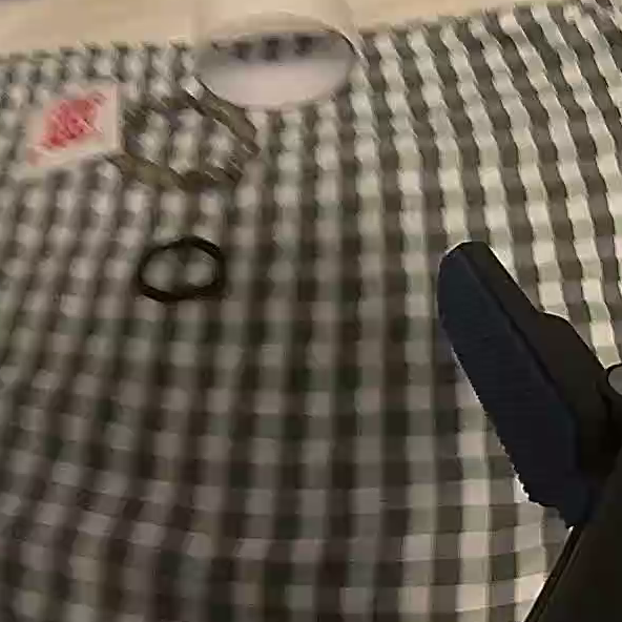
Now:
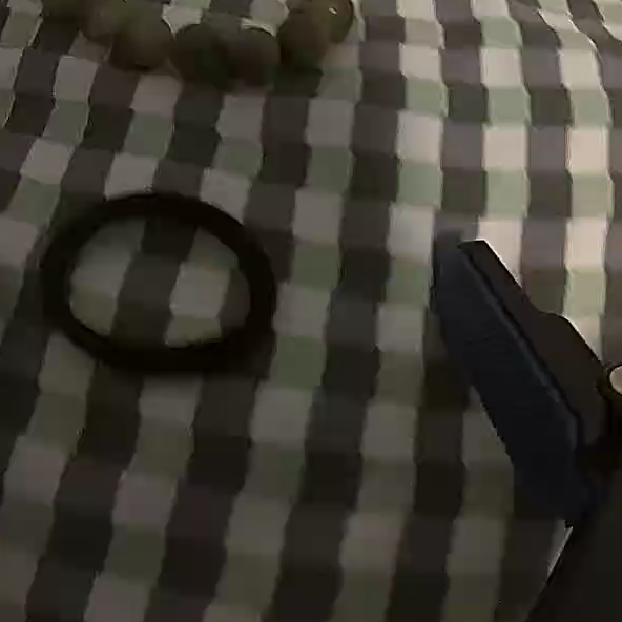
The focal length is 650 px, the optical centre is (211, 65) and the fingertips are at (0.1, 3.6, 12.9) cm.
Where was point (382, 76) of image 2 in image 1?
[270, 172]
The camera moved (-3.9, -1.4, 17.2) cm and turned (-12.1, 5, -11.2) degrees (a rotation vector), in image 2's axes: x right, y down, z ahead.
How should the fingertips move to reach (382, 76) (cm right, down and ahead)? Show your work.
In image 1: (270, 172)
Lens distortion: small
Corrected for the turn = (270, 172) rotated by (12.1, -5, 11.2) degrees = (205, 38)
Parallax in x = 205 − 382 = -177 px
Pixels from centre = 205 − 211 = -6 px
Depth = (focal length × move right − pixels from centre × move ahead) ÷ parallax = (650 × (-3.9) − (-6) × 17.2) ÷ (-177) = (-2535 − (-103.2)) ÷ (-177) = -2431.8 ÷ (-177) = 13.7 cm
Right of the camera = (x − centre x) × depth ÷ focal length = (382 − 211) × 13.7 ÷ 650 = 3.6 cm
Down from the camera = (y − centre y) × depth ÷ focal length = (76 − 65) × 13.7 ÷ 650 = 0.2 cm
From the fingertips = (right, down, depth) − fingertips = (3.6, 0.2, 13.7) − (0.1, 3.6, 12.9) = (3.5, -3.4, 0.8) cm
Between the fingers? no
